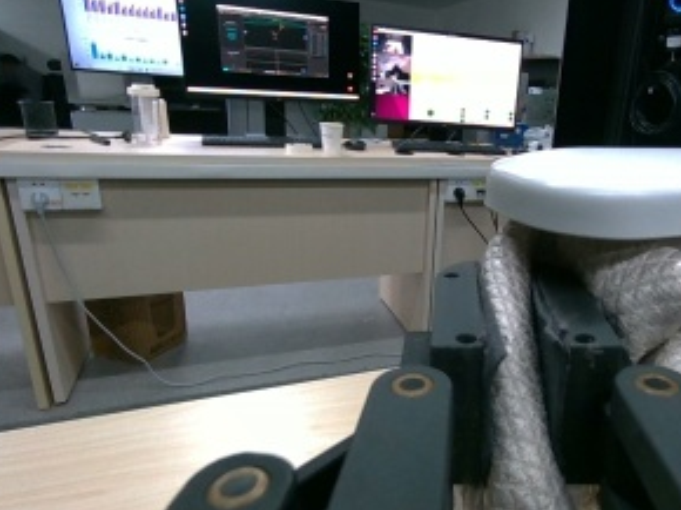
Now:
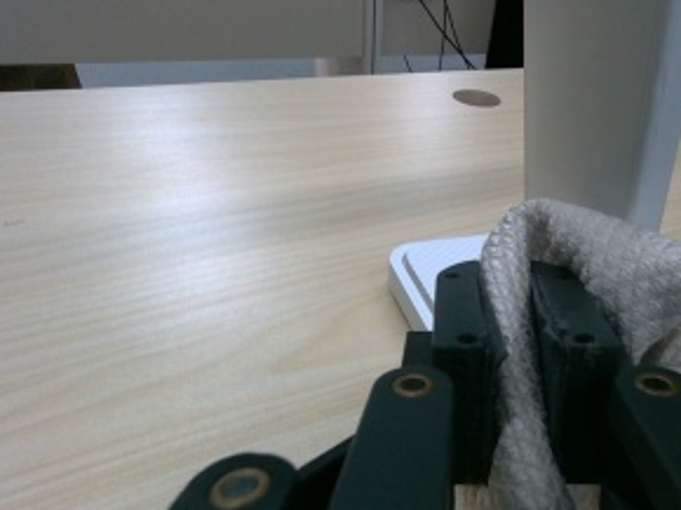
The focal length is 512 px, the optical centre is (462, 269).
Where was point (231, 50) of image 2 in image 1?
[312, 274]
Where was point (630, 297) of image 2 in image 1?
moved
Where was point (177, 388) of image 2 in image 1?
out of view
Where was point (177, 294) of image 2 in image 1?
out of view
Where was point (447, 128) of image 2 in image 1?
hidden
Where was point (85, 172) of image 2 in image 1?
hidden
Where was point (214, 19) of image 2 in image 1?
[301, 252]
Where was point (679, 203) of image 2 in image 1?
out of view
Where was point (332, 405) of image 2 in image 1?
out of view
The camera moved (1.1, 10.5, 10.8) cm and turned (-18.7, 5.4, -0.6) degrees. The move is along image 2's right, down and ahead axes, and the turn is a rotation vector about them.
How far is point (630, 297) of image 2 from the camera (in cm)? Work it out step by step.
Same point in image 1: it moved, so can't triangulate
Estimated depth ~ 8.8 cm
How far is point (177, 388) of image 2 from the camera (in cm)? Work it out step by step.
Same point in image 1: out of view, so can't triangulate
Estimated depth ~ 19.9 cm
